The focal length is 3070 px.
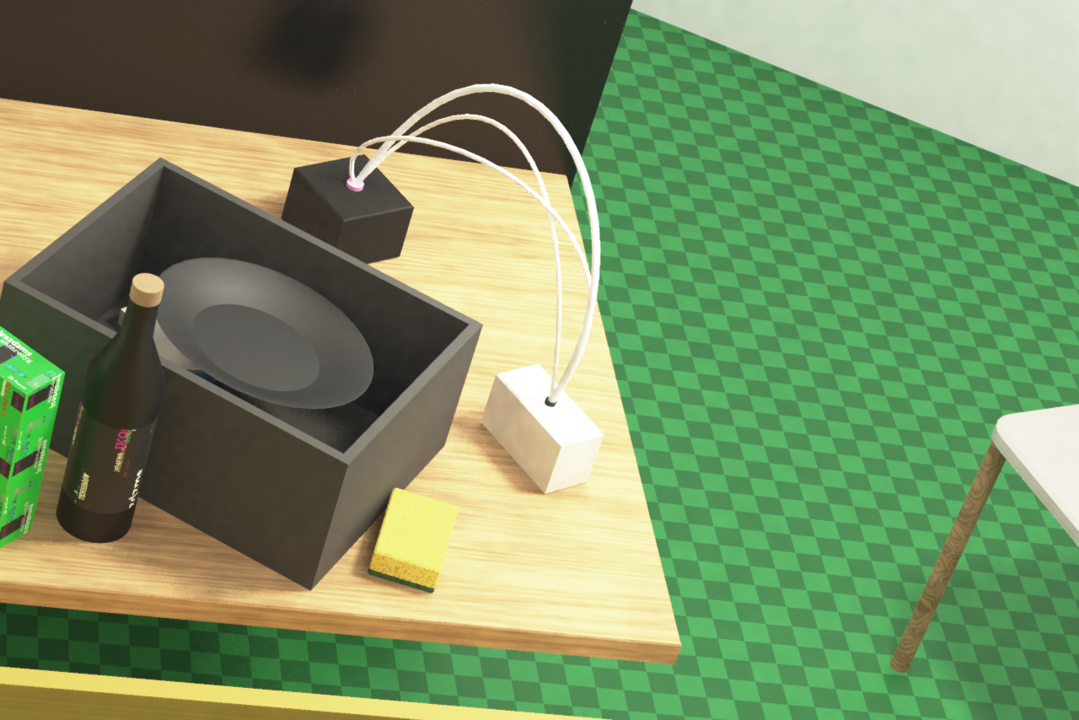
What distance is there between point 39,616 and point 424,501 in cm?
104.7

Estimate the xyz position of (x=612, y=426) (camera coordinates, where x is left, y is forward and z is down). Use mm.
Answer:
(-81, 3411, 74)

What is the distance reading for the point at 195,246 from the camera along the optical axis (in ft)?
10.86

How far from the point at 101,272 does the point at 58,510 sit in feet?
1.04

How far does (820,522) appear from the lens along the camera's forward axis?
4.64m

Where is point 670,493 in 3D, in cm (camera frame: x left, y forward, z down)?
(-19.7, 460.2, 20.0)

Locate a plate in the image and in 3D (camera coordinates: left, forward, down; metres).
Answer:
(264, 333), at (0.285, 3.178, -0.027)

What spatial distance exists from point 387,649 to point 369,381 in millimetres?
1093

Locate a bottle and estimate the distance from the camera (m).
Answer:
(115, 424), 2.952 m

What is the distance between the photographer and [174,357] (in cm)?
317.2

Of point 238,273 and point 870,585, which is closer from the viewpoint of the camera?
point 238,273

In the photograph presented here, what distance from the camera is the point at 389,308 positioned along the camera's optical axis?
3235 millimetres

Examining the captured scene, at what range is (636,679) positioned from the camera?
426.0 centimetres

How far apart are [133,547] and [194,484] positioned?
0.09m

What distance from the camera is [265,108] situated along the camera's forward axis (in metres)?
3.65

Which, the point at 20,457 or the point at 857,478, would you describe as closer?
the point at 20,457

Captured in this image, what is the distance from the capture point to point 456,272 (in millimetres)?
3560

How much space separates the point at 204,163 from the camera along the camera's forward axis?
359.7 centimetres
